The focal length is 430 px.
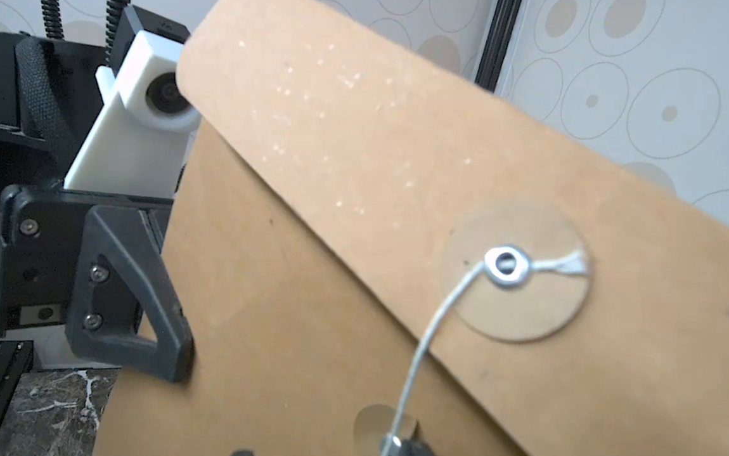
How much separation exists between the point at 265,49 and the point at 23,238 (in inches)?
5.09

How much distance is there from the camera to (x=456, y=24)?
788mm

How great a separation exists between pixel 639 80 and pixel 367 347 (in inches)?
26.04

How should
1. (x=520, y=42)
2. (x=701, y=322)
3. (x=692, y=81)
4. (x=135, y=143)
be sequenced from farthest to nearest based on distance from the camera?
(x=520, y=42) → (x=692, y=81) → (x=135, y=143) → (x=701, y=322)

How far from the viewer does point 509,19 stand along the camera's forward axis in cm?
80.5

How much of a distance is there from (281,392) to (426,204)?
0.07 m

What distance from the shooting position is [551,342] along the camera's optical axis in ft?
0.25

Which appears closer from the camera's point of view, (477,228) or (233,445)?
(477,228)

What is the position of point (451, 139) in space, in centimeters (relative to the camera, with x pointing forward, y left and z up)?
(9.0, -1.7, 1.7)

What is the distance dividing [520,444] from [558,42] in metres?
0.78

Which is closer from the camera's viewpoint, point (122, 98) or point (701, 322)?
point (701, 322)

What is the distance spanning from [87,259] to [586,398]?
0.18 metres

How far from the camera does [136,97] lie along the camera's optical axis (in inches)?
6.42

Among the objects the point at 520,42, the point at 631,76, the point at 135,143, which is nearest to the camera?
the point at 135,143

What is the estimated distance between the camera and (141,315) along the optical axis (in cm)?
17.8

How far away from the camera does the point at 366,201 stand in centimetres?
9.8

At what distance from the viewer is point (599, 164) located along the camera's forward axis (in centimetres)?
7.6

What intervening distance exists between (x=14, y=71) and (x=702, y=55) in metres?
0.69

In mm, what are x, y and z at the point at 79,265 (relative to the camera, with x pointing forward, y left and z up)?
(173, 123, -15)

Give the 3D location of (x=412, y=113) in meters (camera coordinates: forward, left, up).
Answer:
(0.095, -0.010, 0.024)

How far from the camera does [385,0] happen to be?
71.6cm

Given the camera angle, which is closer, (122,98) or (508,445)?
(508,445)

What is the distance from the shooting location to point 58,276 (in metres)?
0.18
